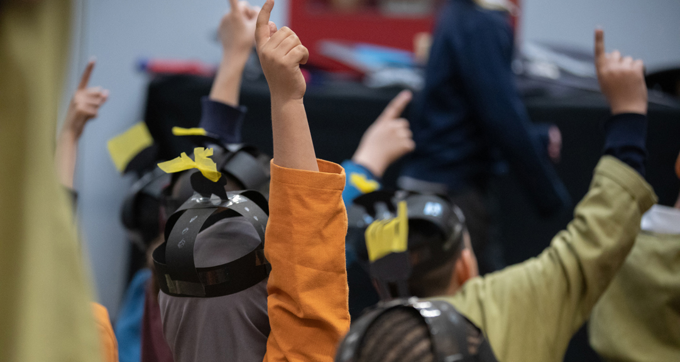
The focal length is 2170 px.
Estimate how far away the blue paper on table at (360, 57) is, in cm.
854.3
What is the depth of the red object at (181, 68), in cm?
665.4
